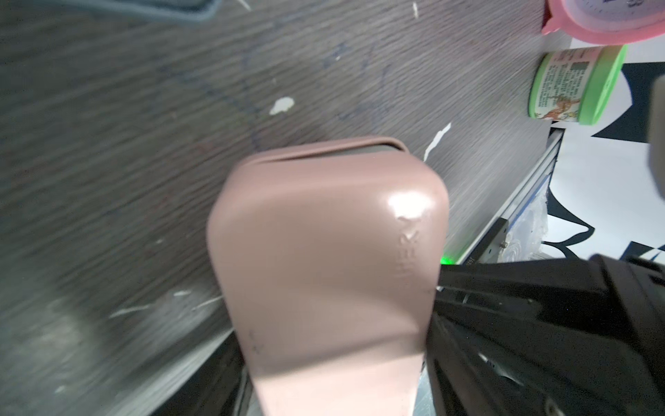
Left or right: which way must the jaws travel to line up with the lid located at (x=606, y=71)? right
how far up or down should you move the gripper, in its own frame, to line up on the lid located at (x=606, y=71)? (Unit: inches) up: 3.6
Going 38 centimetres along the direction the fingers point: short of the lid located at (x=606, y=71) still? Nope.
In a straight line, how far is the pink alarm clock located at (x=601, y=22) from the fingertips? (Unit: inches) 11.8
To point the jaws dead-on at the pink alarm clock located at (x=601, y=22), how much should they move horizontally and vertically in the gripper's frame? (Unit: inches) right: 8.5, up: 4.9
